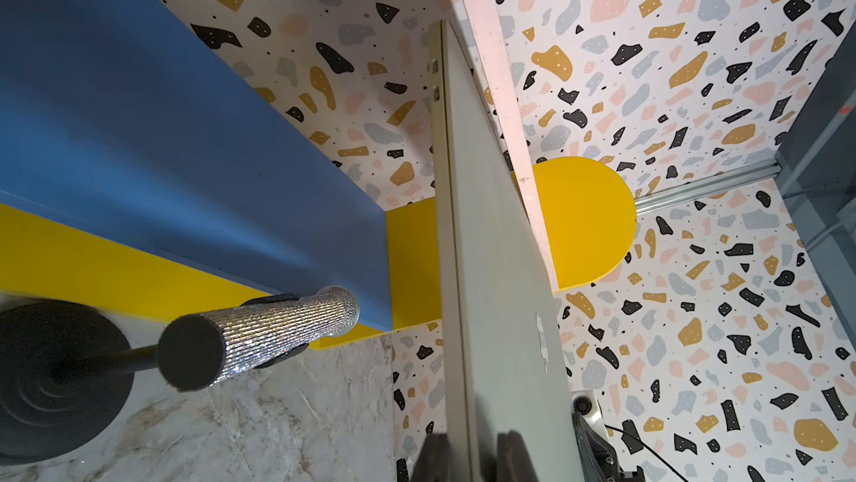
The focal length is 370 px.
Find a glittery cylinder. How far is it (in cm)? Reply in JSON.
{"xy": [214, 344], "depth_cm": 19.3}
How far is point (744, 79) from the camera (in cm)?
59.9
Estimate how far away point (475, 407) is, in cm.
8.6
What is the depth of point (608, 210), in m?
0.530
